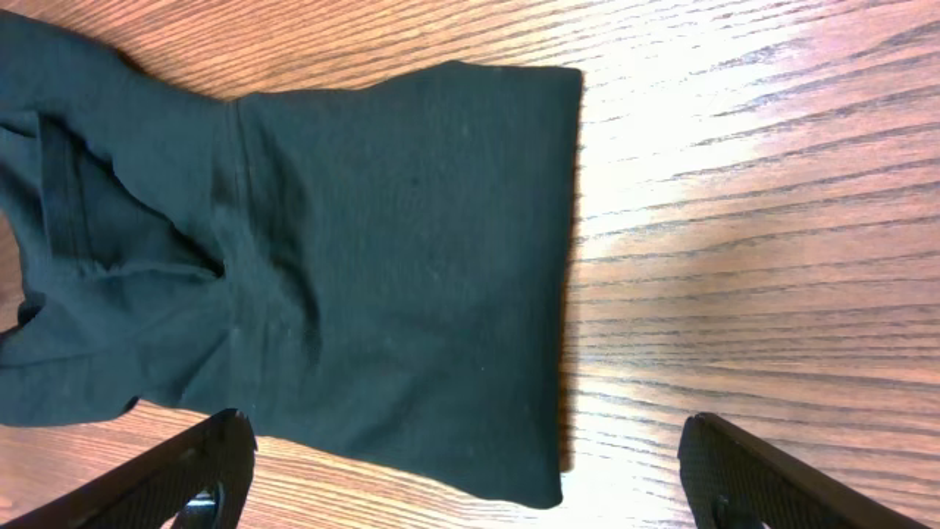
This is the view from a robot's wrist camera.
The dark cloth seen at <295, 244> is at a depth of 25.7 centimetres.
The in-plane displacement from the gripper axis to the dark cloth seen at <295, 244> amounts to 9.3 centimetres to the left and 2.7 centimetres down.
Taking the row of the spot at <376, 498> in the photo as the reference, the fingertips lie above it.
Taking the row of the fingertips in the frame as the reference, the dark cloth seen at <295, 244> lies above it.
